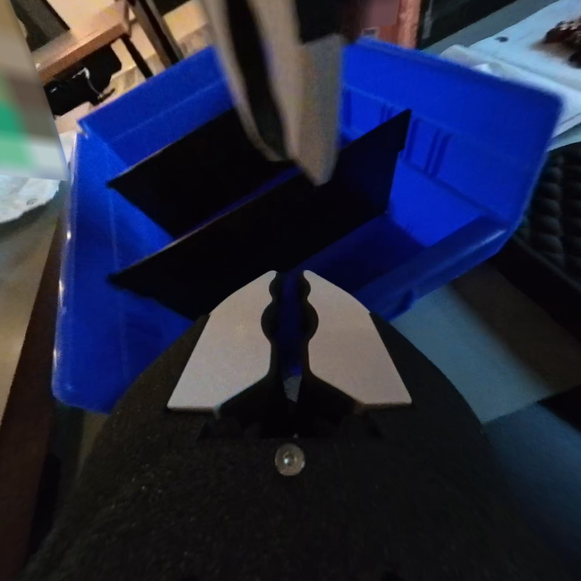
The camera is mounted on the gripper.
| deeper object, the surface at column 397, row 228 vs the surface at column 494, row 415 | the surface at column 397, row 228 |
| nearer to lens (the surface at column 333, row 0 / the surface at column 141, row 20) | the surface at column 333, row 0 |
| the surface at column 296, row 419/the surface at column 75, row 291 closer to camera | the surface at column 75, row 291 |
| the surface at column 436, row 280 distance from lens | 13.3 cm |
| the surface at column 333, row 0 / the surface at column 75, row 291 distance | 15.5 cm |
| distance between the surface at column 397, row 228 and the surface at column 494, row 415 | 13.5 cm |
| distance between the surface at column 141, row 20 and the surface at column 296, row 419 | 241.0 cm |
